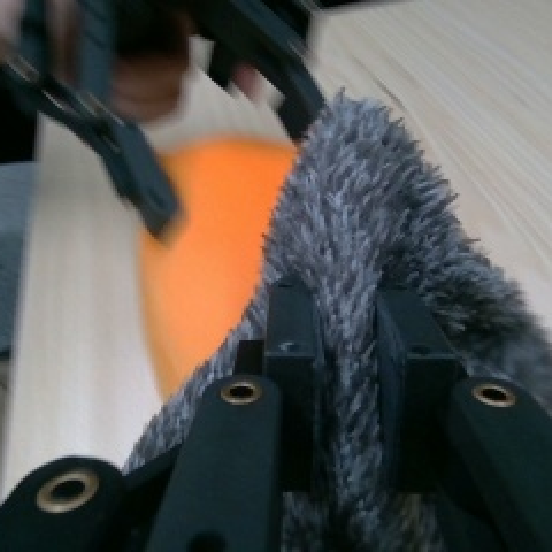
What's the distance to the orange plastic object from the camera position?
14.0 centimeters
